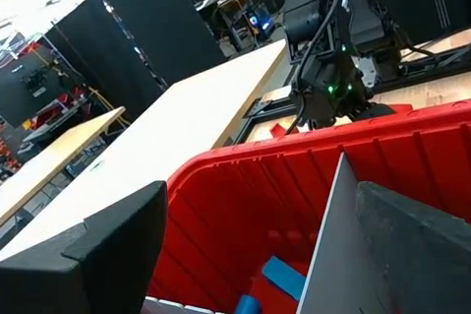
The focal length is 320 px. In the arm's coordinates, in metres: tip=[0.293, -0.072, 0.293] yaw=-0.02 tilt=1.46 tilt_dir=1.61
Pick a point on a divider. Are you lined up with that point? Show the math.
Divider: pixel (329, 225)
Where the gripper would land if lowered straight down: below the image
Error right in the image ≈ 0.009 m
Error up in the image ≈ 0.101 m
Image right, in the arm's axes = (cos(yaw), sin(yaw)) = (cos(-0.02), sin(-0.02)) = (1.000, -0.020)
Image up, in the arm's axes = (-sin(yaw), cos(yaw)) = (0.020, 1.000)
Move = error right * image right + error up * image up = 0.009 * (1.000, -0.020) + 0.101 * (0.020, 1.000) = (0.011, 0.101) m
Goal = tip + move = (0.293, -0.072) + (0.011, 0.101) = (0.304, 0.029) m
Distance to move = sqrt(0.011^2 + 0.101^2) = 0.102 m
Lined up (within 0.02 m)? 0.102 >= 0.02, so no
